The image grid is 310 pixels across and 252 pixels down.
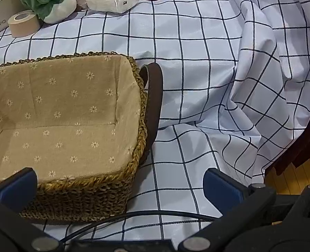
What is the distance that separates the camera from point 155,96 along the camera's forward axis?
0.22 meters

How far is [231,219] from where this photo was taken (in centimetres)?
7.1

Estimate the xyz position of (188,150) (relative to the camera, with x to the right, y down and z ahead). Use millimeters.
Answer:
(39, 30, 304)

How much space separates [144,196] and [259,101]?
0.21 m

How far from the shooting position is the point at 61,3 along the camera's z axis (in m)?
0.32

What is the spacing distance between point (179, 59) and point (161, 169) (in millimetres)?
139

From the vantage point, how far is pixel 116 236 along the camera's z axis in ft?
0.77

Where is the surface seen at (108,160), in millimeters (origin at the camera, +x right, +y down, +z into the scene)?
(-53, 41, 299)

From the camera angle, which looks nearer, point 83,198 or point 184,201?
point 83,198

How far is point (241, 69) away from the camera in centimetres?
30.7

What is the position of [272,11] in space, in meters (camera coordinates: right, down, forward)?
(0.174, -0.159, 0.320)

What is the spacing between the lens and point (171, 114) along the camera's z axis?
33.1 cm

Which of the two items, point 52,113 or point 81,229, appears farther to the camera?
point 52,113

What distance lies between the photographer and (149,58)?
0.32 meters

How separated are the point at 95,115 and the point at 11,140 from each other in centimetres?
12.5

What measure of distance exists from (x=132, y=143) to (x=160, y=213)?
9.0 cm

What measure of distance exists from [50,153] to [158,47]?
19.4 cm

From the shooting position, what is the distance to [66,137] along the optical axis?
0.32 meters

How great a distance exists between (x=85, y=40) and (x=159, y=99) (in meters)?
0.17

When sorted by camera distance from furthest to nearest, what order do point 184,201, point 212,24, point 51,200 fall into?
point 212,24
point 184,201
point 51,200

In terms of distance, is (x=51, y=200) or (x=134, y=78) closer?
(x=51, y=200)

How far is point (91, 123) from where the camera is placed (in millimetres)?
339

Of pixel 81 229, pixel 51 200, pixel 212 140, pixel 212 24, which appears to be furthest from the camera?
pixel 212 24
